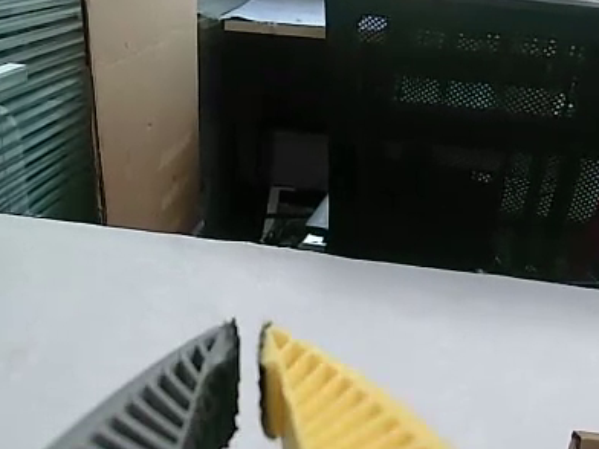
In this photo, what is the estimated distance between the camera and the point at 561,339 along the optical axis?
0.41 meters

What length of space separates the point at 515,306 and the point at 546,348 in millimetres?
37

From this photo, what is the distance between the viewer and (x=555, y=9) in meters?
0.58

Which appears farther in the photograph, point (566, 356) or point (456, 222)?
point (456, 222)

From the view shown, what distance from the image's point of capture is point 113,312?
1.297 ft

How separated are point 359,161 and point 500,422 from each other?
0.36m

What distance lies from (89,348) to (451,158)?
1.365ft

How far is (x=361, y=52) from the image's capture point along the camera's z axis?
2.059ft

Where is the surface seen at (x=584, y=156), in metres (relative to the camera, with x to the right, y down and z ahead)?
(0.263, -0.063, 0.645)

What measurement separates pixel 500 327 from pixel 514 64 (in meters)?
0.29

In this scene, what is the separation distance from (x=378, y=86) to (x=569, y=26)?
0.17m

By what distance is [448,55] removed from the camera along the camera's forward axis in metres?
0.62

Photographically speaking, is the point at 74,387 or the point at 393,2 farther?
the point at 393,2

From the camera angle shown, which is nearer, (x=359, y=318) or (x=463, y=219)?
(x=359, y=318)

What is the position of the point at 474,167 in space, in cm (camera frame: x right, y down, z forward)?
(16.8, -5.5, 66.7)

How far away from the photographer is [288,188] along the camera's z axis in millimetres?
1660

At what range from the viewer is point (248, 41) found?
1509mm

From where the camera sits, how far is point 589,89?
61.4 centimetres

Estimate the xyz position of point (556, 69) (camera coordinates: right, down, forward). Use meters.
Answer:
(0.226, -0.137, 0.609)

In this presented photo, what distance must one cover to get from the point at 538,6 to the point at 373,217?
0.826ft

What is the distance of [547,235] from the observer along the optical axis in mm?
689
